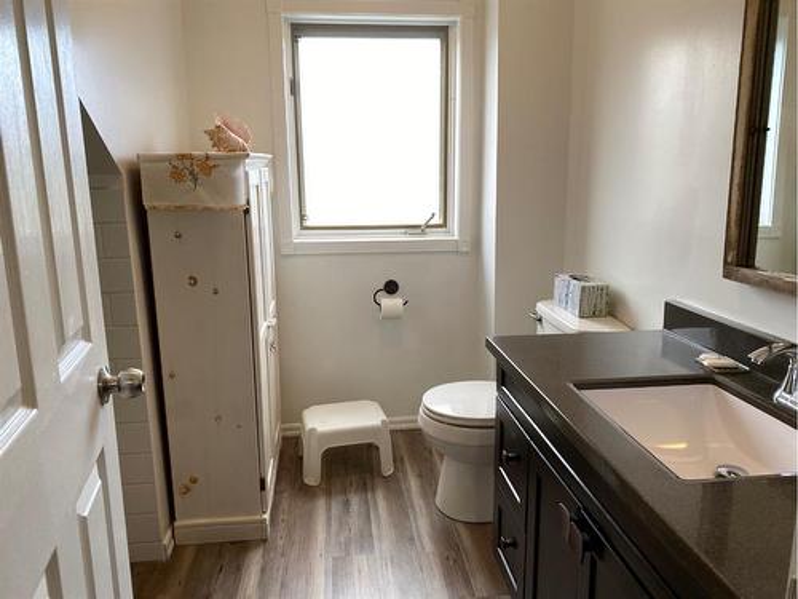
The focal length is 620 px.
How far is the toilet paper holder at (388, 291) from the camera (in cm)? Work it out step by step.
Endpoints: (372, 300), (408, 300)
Real span ≈ 17.7 cm
Apparent span = 408 - 372 = 36 px
Depth = focal length × real span / apparent span = 620 × 17.7 / 36 = 304.8 cm
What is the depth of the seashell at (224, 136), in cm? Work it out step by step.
Endpoints: (205, 134), (250, 134)
Real span ≈ 15.4 cm
Apparent span = 250 - 205 = 45 px
Depth = focal length × real span / apparent span = 620 × 15.4 / 45 = 212.2 cm
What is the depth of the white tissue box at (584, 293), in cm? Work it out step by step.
Endpoints: (552, 295), (608, 295)
Real span ≈ 20.5 cm
Apparent span = 608 - 552 = 56 px
Depth = focal length × real span / apparent span = 620 × 20.5 / 56 = 227.0 cm
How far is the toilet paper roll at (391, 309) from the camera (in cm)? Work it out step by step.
Endpoints: (380, 307), (405, 307)
Real span ≈ 11.9 cm
Apparent span = 405 - 380 = 25 px
Depth = focal length × real span / apparent span = 620 × 11.9 / 25 = 295.1 cm
